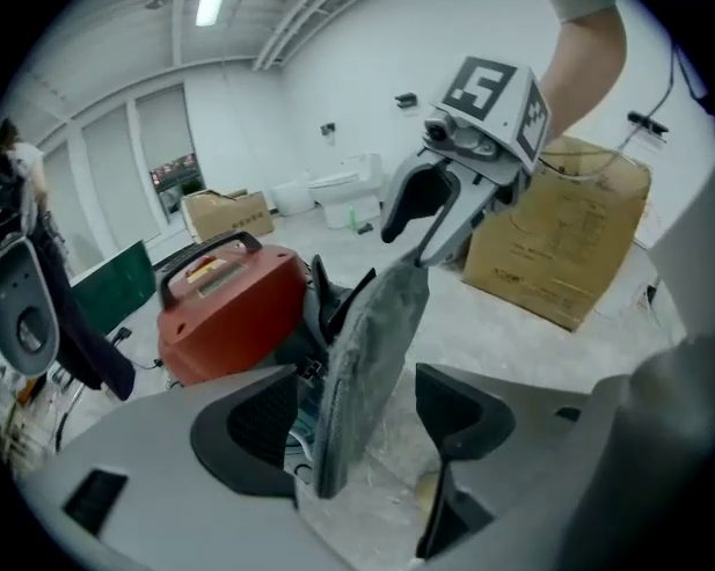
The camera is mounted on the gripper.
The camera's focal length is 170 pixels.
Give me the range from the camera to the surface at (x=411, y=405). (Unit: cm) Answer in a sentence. As far as I can tell, the surface at (x=411, y=405) is 40.2 cm from the camera.
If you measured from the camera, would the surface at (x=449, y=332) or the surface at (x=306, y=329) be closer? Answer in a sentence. Between the surface at (x=449, y=332) and the surface at (x=306, y=329), the one more in the foreground is the surface at (x=306, y=329).
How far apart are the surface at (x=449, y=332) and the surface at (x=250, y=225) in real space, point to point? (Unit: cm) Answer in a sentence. A string stretched from the surface at (x=449, y=332) to the surface at (x=250, y=225) would measure 197.3 cm.
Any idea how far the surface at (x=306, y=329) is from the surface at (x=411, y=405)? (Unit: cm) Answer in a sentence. The surface at (x=306, y=329) and the surface at (x=411, y=405) sit about 40.1 cm from each other.
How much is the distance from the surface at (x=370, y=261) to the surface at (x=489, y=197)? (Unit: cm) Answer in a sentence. The surface at (x=370, y=261) and the surface at (x=489, y=197) are 91.5 cm apart.
